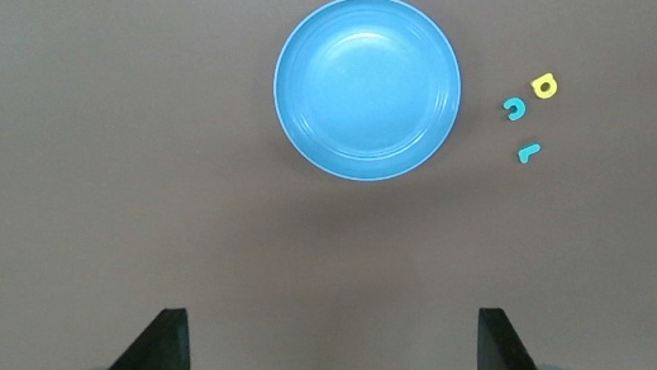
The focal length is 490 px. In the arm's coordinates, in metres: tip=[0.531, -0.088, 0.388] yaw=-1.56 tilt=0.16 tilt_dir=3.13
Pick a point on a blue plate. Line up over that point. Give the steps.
Blue plate: pixel (366, 71)
Spot straight below the gripper: (357, 102)
Error right in the picture ≈ 0.011 m
Error up in the picture ≈ 0.033 m
Picture right, in the arm's axes = (cos(yaw), sin(yaw)) = (cos(-1.56), sin(-1.56)) = (0.011, -1.000)
Picture up, in the arm's axes = (-sin(yaw), cos(yaw)) = (1.000, 0.011)
Move = error right · picture right + error up · picture up = 0.011 · (0.011, -1.000) + 0.033 · (1.000, 0.011) = (0.033, -0.011) m
Goal = tip + move = (0.531, -0.088) + (0.033, -0.011) = (0.564, -0.099) m
Length of the move = √(0.033² + (-0.011)²) = 0.035 m
Already lined up (within 0.02 m)? 0.035 ≥ 0.02, so no
